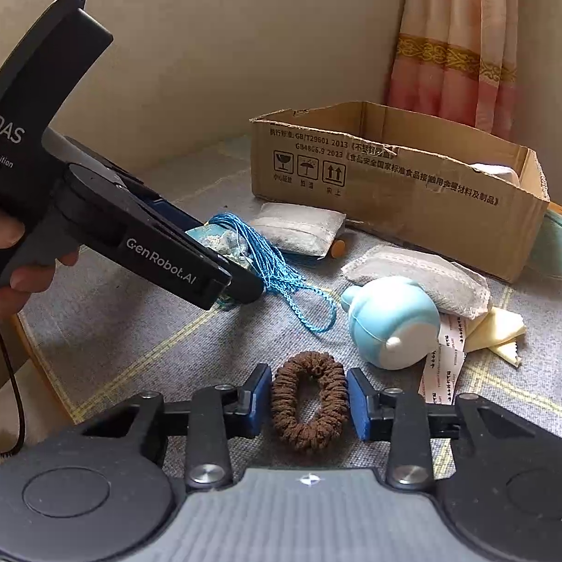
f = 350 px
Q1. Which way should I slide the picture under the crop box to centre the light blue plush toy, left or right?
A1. left

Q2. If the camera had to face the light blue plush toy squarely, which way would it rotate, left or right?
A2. right

